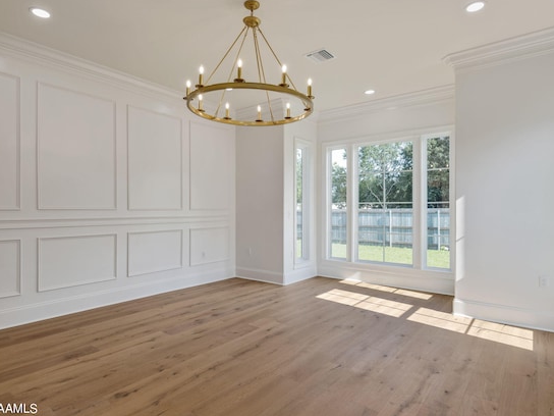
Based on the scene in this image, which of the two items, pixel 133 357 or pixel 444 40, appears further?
pixel 444 40

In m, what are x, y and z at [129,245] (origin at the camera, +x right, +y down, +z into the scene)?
(-1.93, 0.49, 4.42)

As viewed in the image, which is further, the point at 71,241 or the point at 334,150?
the point at 334,150

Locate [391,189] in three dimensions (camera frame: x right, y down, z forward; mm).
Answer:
(1821, -299, 5412)

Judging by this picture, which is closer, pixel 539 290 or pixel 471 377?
pixel 471 377

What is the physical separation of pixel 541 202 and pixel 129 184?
4.66 m

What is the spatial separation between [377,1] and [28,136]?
11.9 ft

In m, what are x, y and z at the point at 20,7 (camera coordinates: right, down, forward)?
(-2.17, -1.69, 2.85)

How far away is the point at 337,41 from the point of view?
11.2ft

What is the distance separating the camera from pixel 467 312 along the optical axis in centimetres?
376

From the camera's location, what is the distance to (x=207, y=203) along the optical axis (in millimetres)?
5483

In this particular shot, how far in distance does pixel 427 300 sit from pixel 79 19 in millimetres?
4967

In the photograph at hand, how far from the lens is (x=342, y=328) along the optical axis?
135 inches

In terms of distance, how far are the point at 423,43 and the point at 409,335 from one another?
2909 millimetres

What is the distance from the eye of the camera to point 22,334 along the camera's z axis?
317 cm

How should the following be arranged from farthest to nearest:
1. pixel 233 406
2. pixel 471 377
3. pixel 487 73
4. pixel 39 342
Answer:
pixel 487 73
pixel 39 342
pixel 471 377
pixel 233 406

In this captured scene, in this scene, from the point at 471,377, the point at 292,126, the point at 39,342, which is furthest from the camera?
the point at 292,126

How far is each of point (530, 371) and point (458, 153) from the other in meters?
2.24

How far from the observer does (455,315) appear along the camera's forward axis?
382 centimetres

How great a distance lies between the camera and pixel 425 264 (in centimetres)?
509

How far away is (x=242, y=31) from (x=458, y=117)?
8.28 ft

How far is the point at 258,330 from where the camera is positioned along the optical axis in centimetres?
335

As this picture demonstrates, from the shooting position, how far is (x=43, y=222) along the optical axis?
11.9 ft
